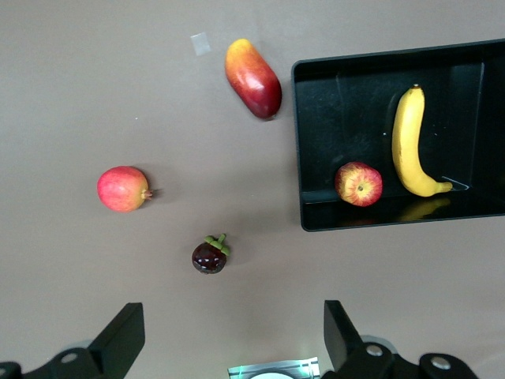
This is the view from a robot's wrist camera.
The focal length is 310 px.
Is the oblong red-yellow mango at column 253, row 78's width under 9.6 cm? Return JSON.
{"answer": true}
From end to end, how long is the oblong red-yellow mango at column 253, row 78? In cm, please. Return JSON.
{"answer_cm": 11.7}
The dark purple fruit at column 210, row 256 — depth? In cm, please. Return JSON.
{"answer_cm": 53.2}
